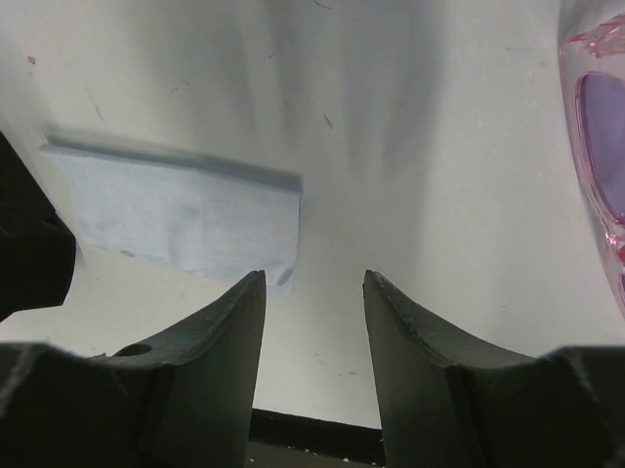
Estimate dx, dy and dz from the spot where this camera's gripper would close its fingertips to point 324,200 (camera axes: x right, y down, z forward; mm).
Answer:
(5, -33, 26)

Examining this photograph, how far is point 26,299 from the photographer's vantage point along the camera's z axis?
22.3cm

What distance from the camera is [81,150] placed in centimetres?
19.7

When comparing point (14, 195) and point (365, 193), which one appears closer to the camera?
point (365, 193)

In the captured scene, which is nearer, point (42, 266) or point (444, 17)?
point (444, 17)

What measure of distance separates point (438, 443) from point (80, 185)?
0.22 meters

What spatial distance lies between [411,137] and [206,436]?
0.12 m

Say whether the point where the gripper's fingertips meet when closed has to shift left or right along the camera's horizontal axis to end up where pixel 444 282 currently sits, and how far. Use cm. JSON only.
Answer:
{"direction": "right", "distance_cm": 6.2}

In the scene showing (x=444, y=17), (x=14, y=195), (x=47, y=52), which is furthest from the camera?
(x=14, y=195)

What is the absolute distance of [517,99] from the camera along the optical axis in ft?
0.44

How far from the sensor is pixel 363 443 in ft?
0.90

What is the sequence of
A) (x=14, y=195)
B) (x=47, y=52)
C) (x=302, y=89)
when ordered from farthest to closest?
(x=14, y=195), (x=47, y=52), (x=302, y=89)

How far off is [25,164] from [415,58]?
0.21 metres

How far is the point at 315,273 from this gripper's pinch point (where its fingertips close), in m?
0.05

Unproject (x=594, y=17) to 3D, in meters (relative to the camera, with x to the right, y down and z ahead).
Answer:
(0.085, -0.068, 0.116)

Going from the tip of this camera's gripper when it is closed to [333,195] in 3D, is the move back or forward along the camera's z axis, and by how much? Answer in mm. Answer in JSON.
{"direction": "forward", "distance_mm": 23}

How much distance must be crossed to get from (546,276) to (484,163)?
0.06 meters

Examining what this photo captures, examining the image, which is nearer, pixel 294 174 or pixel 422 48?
pixel 422 48

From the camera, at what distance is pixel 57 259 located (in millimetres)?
229

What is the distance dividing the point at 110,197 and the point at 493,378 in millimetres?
215

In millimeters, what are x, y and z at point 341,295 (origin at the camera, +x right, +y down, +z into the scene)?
(13, 31, 203)

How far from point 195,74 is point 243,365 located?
121 millimetres

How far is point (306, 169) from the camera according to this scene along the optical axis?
17.0 cm

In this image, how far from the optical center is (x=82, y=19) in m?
0.16

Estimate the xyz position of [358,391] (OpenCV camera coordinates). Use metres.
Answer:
(0.027, 0.099, 0.242)

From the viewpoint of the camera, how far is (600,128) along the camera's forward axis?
124 millimetres

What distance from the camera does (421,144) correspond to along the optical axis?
151 mm
